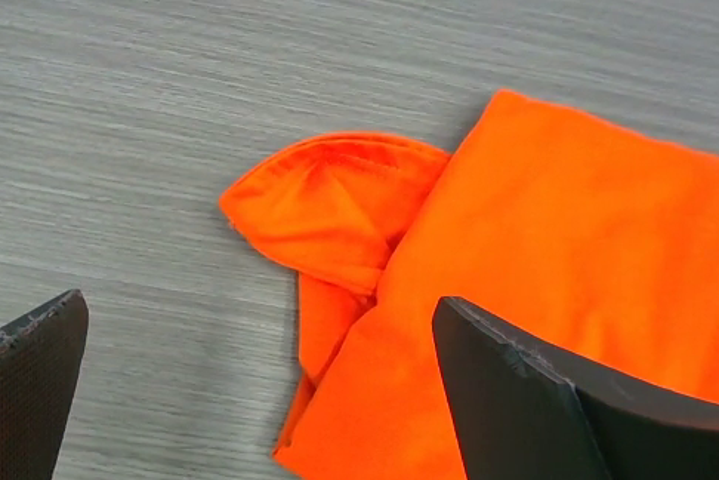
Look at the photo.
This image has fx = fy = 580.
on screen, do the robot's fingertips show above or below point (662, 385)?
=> above
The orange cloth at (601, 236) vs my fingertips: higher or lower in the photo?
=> higher
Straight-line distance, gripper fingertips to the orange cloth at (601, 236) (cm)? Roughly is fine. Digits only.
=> 19
